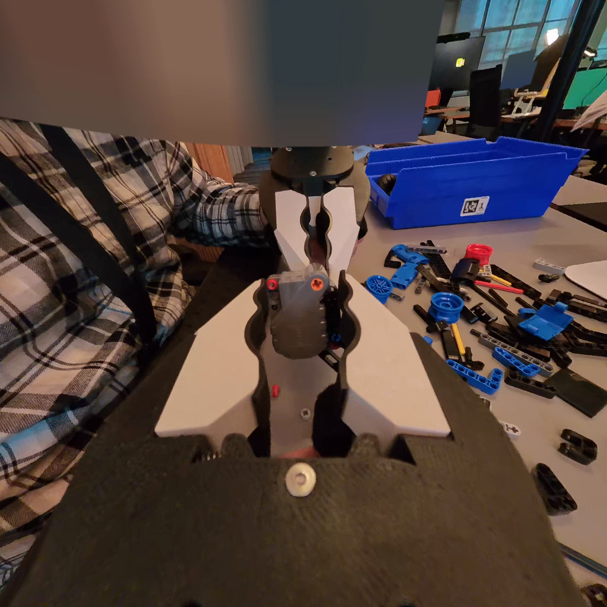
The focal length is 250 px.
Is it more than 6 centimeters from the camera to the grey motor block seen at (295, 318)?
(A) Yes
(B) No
A
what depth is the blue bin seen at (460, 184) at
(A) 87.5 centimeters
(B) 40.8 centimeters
B
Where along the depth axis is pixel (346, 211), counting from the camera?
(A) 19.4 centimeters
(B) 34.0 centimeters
A
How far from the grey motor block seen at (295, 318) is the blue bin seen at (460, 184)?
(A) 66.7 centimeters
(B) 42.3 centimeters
B
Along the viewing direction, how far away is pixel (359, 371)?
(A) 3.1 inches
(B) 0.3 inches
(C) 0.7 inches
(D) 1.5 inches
A
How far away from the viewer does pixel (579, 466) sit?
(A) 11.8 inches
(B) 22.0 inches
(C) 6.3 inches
C
